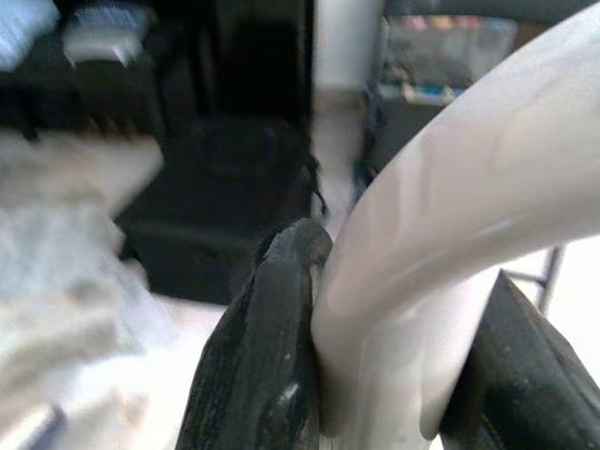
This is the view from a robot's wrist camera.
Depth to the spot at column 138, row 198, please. About 91.2 cm
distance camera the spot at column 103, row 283 About 103.4 cm
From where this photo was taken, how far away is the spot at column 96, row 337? About 92.9 cm
